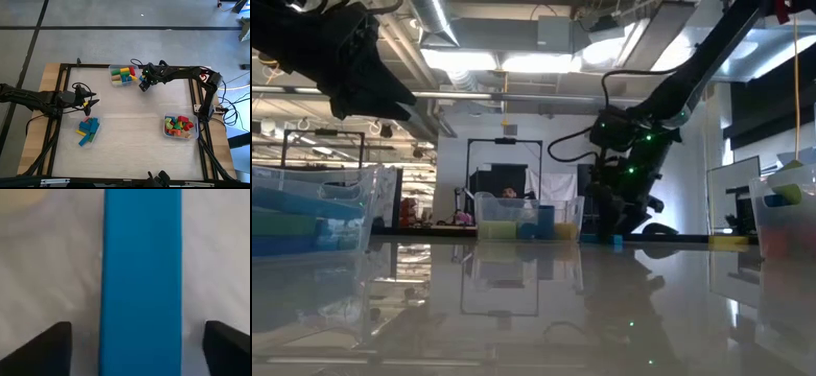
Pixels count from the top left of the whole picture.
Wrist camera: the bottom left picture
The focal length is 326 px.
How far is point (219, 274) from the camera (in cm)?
10.7
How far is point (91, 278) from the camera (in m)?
0.109
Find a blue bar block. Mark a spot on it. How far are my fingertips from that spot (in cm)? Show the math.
Where the fingertips would meet: pixel (137, 344), depth ≈ 10.9 cm
Blue bar block: pixel (141, 288), depth ≈ 9.3 cm
Ahead = object depth - fingertip depth = 9.3 - 10.9 = -1.6 cm
Right of the fingertips ≈ 0.0 cm
Down from the fingertips ≈ -1.9 cm
Straight-line distance = sqrt(ahead^2 + right^2 + down^2) = sqrt((-1.6)^2 + 0.0^2 + (-1.9)^2) = 2.5 cm
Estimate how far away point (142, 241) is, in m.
0.094
